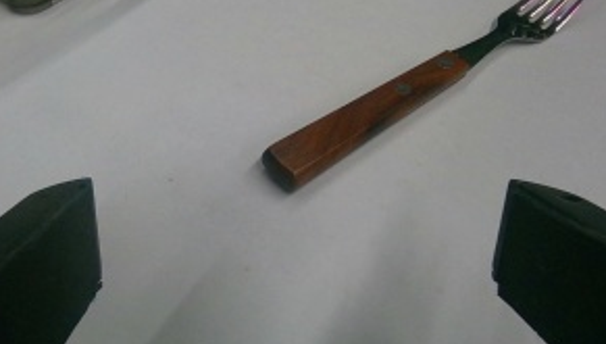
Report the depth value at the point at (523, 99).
0.199 m
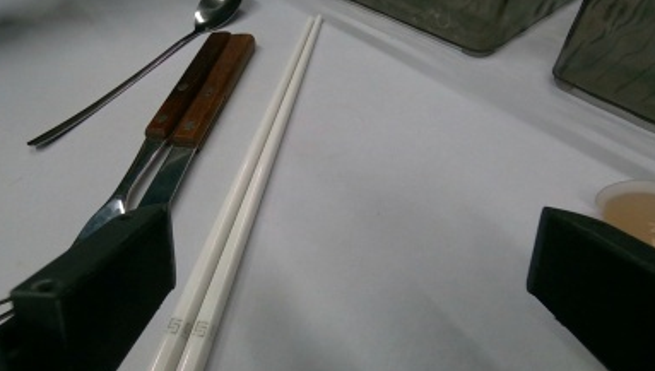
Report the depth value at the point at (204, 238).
0.152 m
